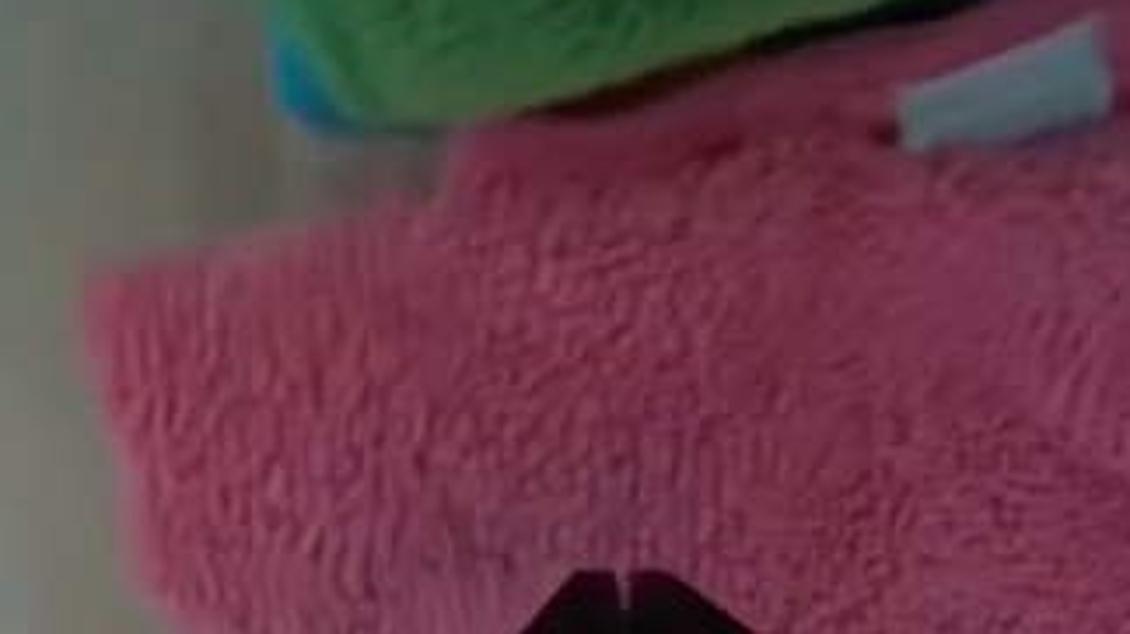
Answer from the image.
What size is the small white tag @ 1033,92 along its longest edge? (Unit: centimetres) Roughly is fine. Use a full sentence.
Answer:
The true length of the small white tag @ 1033,92, not its pixel size, is 2 centimetres.
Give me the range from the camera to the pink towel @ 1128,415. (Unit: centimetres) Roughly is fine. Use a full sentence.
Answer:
The range from the camera to the pink towel @ 1128,415 is 12 centimetres.
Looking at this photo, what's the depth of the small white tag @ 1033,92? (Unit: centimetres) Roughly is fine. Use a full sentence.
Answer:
Looking through the camera, the small white tag @ 1033,92 is about 12 centimetres away.
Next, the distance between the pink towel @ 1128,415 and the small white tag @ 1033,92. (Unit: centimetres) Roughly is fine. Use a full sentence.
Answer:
The 3D distance between the pink towel @ 1128,415 and the small white tag @ 1033,92 comes to 4 centimetres.
